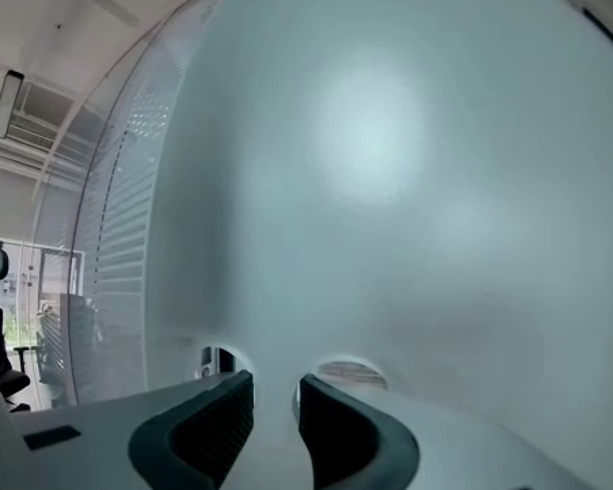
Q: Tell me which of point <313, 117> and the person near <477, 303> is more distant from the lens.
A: no person visible
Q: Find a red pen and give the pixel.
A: red pen not visible
